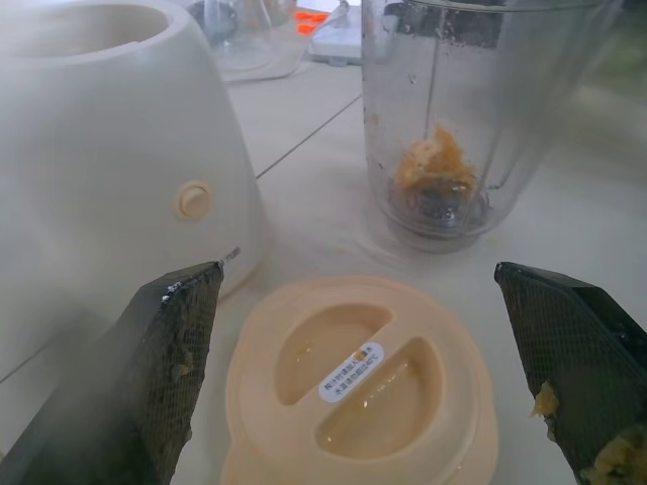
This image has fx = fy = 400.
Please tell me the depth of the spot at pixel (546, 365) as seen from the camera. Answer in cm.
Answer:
approx. 7.9cm
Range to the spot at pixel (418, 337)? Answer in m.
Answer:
approx. 0.204m
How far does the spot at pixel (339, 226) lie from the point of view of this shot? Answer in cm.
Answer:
approx. 30.9cm
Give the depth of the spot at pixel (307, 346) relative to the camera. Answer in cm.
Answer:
approx. 21.5cm
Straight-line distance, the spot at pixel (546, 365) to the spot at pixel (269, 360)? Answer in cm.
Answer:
approx. 14.3cm
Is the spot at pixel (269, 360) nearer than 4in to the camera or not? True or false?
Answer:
false
